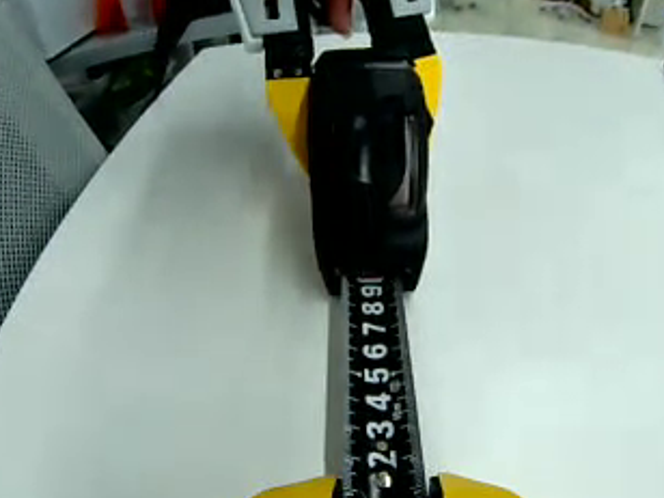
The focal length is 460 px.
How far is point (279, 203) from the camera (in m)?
0.237
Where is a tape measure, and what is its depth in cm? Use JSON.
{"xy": [384, 462], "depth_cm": 11.6}
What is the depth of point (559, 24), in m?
3.174
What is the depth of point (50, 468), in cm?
11.8
